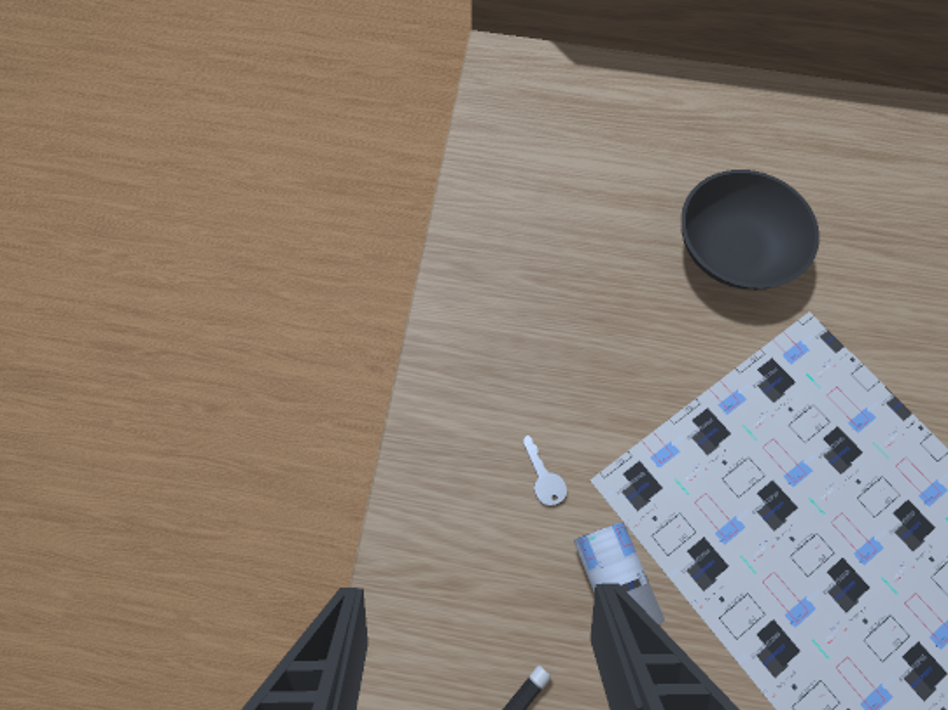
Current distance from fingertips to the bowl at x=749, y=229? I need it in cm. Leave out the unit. 42.3
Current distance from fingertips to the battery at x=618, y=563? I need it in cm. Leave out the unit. 23.5
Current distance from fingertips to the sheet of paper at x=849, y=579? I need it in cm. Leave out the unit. 34.8
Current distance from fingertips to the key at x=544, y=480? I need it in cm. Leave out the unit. 26.4
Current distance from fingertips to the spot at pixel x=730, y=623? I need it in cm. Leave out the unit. 29.8
